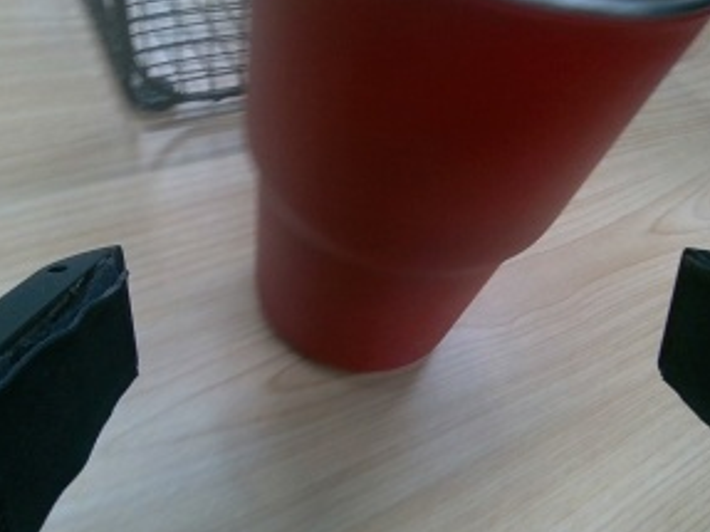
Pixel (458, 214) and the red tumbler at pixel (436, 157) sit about 0.016 meters from each other.
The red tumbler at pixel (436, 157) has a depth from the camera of 0.099 meters.
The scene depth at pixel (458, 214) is 0.110 meters.
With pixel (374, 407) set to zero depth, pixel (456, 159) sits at -0.075 meters.
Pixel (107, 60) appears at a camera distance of 0.247 meters.
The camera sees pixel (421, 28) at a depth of 0.081 meters.
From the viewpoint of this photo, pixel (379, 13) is 0.082 meters away.
